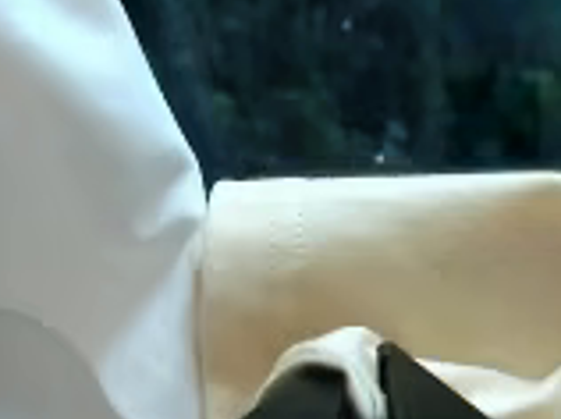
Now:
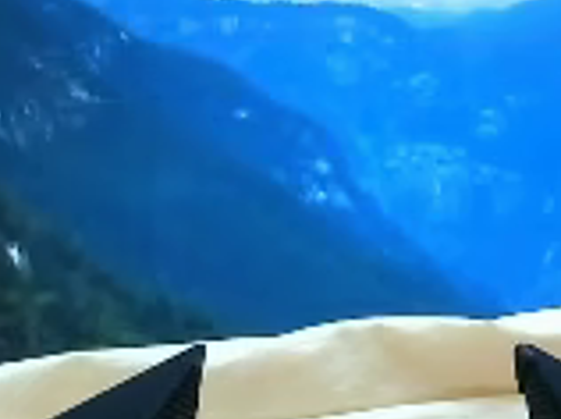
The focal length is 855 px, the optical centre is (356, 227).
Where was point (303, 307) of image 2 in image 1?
out of view
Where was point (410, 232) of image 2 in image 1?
out of view
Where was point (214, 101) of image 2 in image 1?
out of view
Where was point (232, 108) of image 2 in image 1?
out of view
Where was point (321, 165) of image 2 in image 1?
out of view
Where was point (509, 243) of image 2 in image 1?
out of view
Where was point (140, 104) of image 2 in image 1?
out of view
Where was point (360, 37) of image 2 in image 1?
out of view
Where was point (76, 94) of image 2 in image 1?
out of view
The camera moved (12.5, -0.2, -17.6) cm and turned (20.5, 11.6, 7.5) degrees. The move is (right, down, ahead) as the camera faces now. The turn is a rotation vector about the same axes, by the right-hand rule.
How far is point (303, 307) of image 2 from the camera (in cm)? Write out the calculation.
In image 1: out of view, so can't triangulate
Depth by eye ≈ 46.1 cm
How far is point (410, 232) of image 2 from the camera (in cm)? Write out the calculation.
In image 1: out of view, so can't triangulate
Depth by eye ≈ 48.0 cm
